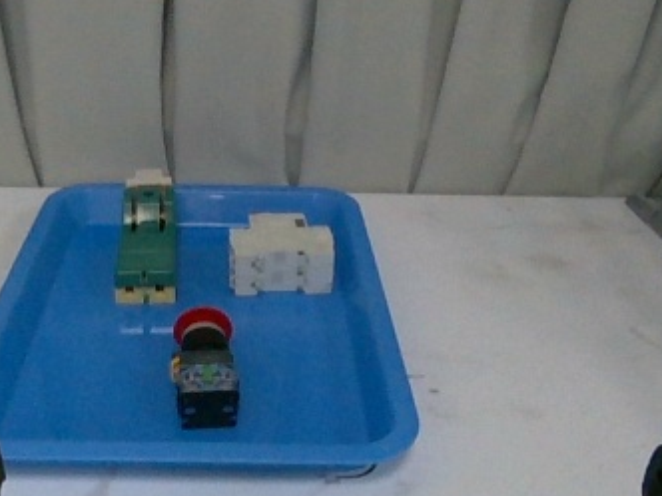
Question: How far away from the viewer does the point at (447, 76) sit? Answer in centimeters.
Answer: about 69.0cm

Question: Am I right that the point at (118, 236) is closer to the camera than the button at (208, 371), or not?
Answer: nope

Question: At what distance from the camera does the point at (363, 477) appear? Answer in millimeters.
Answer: about 450mm

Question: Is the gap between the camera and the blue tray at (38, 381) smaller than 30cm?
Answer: nope

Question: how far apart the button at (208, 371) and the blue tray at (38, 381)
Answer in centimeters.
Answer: about 11.7cm

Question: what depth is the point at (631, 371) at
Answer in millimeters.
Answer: about 557mm

